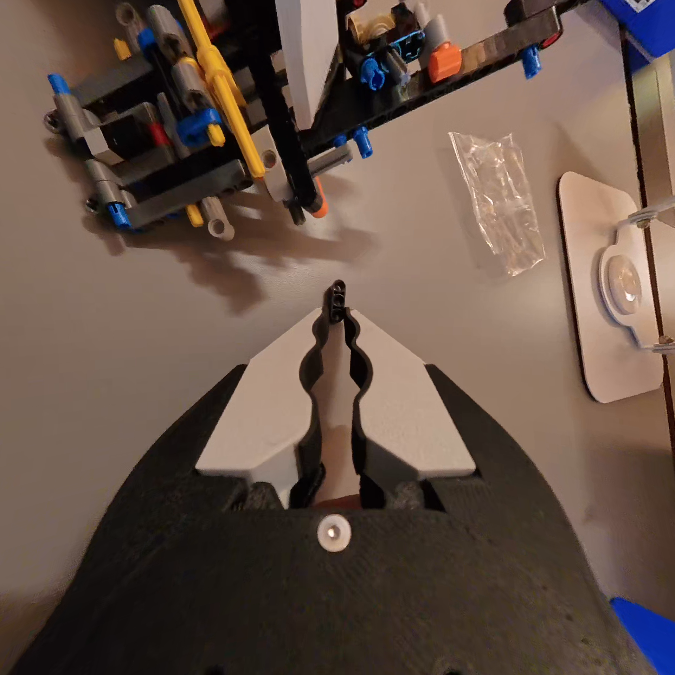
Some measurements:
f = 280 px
- Distance, the beige table at 109,365 to the assembly at 204,120?
1. 57 mm
2. 34 mm
3. 96 mm
- 3
- What distance is the assembly at 204,120 from the camera at?
1. 90 mm
2. 137 mm
- 1
- What depth does the camera see the spot at 324,72 at?
1. 63 mm
2. 95 mm
- 2
- Is the beige table at 109,365 at a shallower depth than the spot at 647,411?
1. No
2. Yes
- 2
